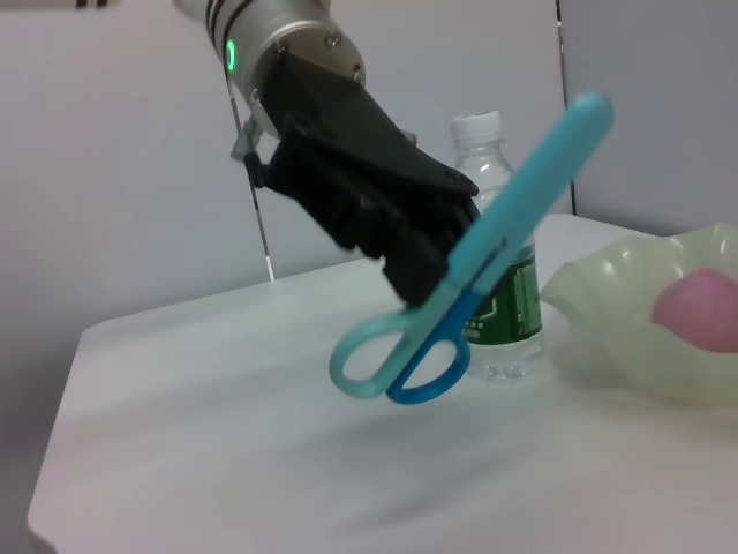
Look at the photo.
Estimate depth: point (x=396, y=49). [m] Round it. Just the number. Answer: 0.81
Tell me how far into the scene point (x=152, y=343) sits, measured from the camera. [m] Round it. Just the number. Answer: 0.67
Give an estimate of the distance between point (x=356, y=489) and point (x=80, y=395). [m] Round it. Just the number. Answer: 0.31
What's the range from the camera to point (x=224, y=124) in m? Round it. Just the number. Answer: 0.78
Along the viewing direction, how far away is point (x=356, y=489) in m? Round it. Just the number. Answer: 0.38
